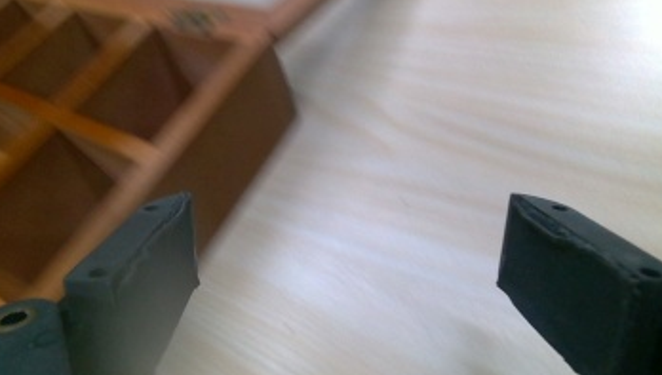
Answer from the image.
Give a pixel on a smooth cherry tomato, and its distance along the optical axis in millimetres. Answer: This image doesn't seem to have a smooth cherry tomato in it.
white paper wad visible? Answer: no
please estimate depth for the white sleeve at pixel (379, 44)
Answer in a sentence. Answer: I'd need a view that shows the white sleeve, and this one doesn't.
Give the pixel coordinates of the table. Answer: (480, 105)
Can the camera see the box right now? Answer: yes
